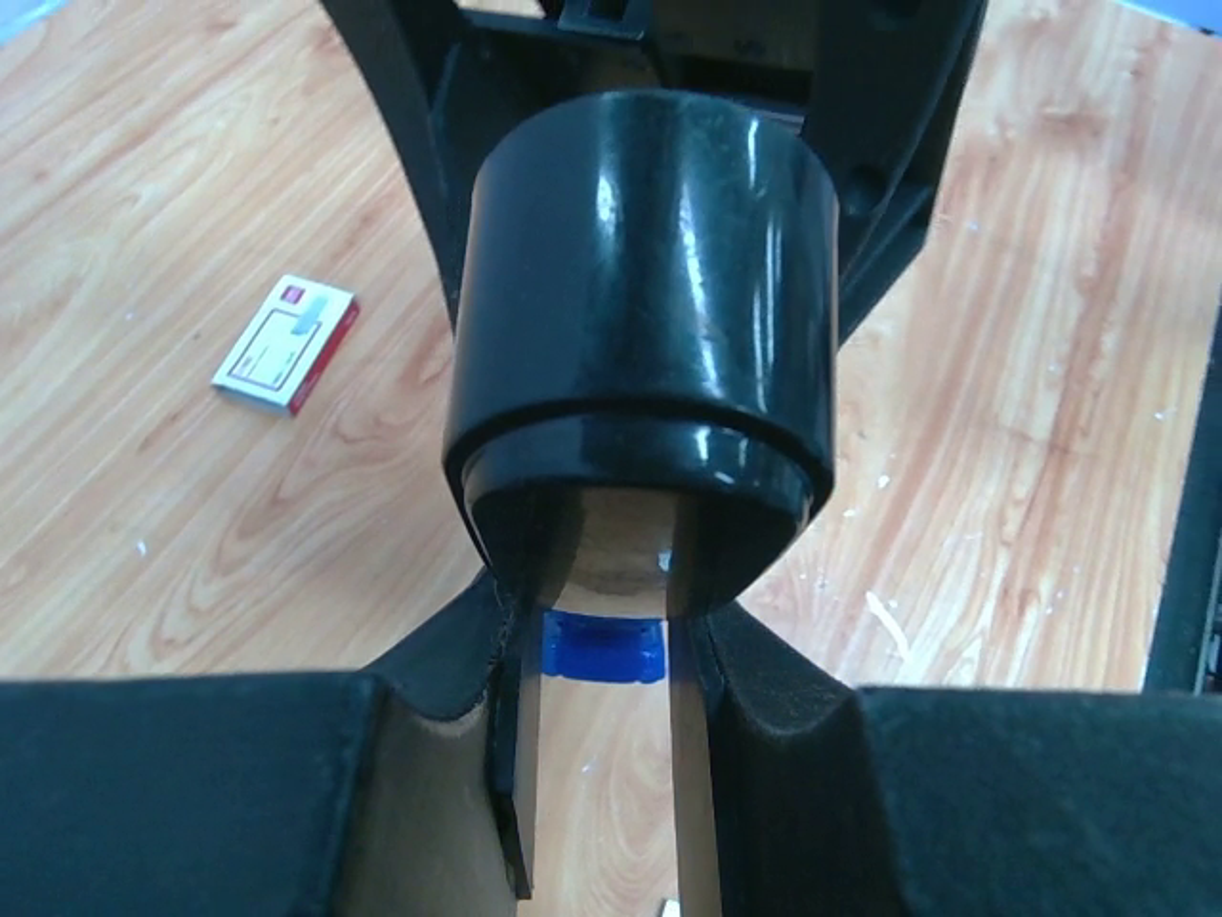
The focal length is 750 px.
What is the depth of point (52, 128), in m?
0.415
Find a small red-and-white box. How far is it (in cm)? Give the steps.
Pixel: (287, 344)
Edge pixels: (250, 319), (325, 366)
Apparent size = sqrt((325 - 250)^2 + (366 - 319)^2) = 89 px
Physical size ≈ 4.3 cm
Distance from the camera = focal length * physical size / apparent size = 750 * 4.3 / 89 = 36.2 cm
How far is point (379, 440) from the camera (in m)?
0.349
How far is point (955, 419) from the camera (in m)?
0.381
